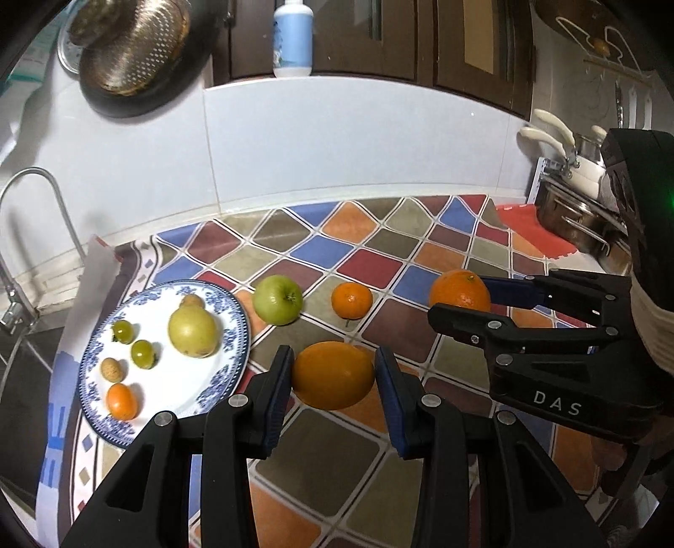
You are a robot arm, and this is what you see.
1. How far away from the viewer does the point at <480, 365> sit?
Around 21.5 cm.
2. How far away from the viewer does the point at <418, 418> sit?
Around 7.3 cm.
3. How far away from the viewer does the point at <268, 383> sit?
Around 8.8 cm.
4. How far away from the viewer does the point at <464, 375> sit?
Around 20.8 cm.
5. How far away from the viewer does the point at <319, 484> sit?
Around 14.2 cm.
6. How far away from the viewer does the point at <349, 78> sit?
Around 29.6 cm.
